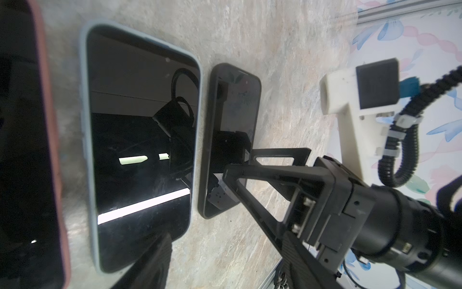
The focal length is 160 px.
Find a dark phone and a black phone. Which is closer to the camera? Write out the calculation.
Dark phone: pixel (143, 92), depth ~ 10.2 cm
Black phone: pixel (234, 89), depth ~ 16.5 cm
Comparison: 10.2 < 16.5
Answer: dark phone
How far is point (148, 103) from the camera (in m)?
0.105
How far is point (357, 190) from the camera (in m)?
0.104
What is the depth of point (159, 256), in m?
0.076
